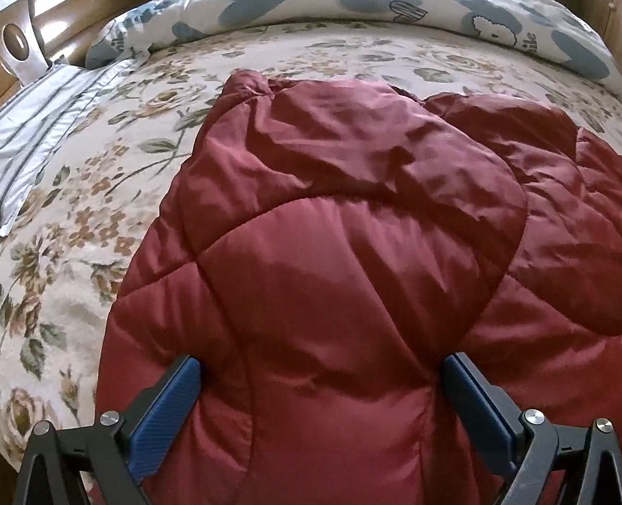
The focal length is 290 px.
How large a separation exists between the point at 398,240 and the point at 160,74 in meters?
0.778

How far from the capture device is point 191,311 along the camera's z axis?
0.408ft

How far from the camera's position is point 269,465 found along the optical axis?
0.298 feet

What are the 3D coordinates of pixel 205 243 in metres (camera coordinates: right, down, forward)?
(-0.054, -0.005, 0.142)

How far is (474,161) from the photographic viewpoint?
0.147 meters

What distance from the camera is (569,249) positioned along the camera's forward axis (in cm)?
11.0

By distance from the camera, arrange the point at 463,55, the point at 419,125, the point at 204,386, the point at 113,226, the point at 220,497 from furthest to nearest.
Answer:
1. the point at 463,55
2. the point at 113,226
3. the point at 419,125
4. the point at 204,386
5. the point at 220,497

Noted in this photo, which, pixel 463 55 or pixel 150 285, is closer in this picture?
pixel 150 285

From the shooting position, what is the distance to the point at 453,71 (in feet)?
1.538

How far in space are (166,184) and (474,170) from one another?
0.337 meters

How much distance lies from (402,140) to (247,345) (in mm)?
139

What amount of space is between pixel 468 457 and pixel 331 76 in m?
0.544

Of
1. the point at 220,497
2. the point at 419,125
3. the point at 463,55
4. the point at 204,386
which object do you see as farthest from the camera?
the point at 463,55

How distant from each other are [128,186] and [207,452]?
37.0 cm

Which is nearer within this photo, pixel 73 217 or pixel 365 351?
pixel 365 351

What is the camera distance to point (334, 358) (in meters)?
0.109

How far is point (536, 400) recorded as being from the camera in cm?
8.9

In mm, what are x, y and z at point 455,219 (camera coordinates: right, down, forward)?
(70, -17, 131)

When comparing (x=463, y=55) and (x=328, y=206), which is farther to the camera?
(x=463, y=55)

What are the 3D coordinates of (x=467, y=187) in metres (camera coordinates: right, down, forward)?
(0.081, -0.035, 0.136)

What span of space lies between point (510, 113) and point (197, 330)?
0.854 feet

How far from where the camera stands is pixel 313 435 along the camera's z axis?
0.095 m

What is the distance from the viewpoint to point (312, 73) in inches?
18.44
